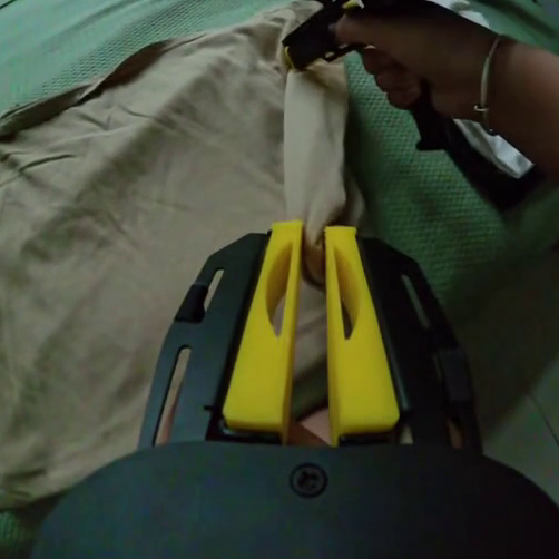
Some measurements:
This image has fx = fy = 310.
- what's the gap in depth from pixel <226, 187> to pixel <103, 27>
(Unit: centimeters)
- 6.2 cm
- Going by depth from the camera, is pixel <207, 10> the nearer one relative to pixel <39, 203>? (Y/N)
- N
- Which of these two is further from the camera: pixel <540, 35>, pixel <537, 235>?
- Pixel <540, 35>
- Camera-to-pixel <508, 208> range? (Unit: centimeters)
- 34.8 cm
